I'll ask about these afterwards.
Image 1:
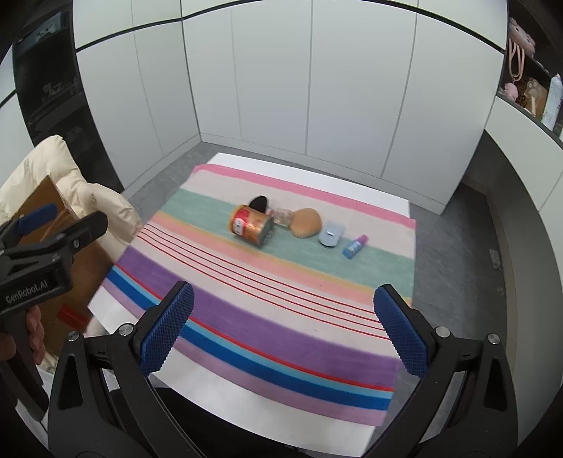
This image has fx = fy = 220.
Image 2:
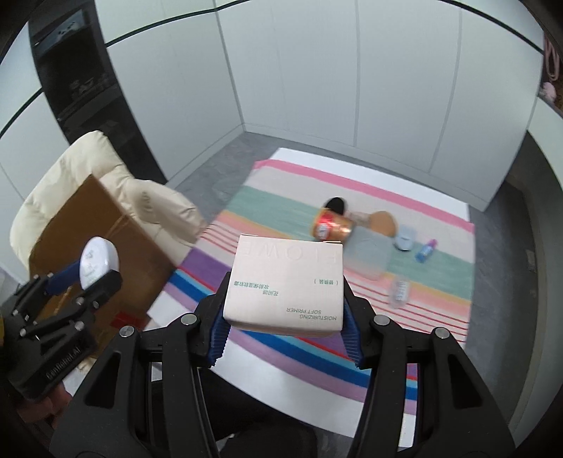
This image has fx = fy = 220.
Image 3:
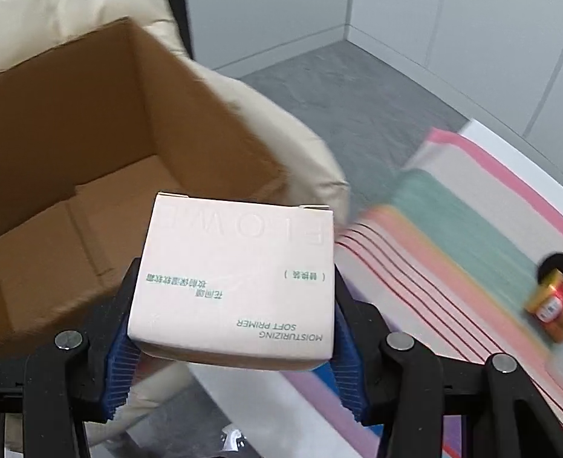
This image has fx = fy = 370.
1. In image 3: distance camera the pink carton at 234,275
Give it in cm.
9.5cm
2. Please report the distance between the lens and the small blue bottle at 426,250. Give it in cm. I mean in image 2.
33.1cm
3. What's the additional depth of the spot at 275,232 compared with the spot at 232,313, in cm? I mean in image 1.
10.4cm
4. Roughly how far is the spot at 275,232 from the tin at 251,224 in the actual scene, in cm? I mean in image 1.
6.6cm
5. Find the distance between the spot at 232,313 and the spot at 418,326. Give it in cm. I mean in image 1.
28.9cm
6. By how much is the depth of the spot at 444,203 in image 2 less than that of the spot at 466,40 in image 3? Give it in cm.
63.4cm
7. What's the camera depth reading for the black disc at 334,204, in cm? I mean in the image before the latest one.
41.3cm
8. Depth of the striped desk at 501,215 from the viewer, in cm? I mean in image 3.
42.6cm
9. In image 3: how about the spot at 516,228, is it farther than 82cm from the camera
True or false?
false
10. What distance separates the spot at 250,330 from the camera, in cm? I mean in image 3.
9.1cm
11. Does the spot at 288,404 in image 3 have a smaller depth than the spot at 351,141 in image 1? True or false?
true
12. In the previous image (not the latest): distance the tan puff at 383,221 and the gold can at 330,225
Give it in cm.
11.7cm
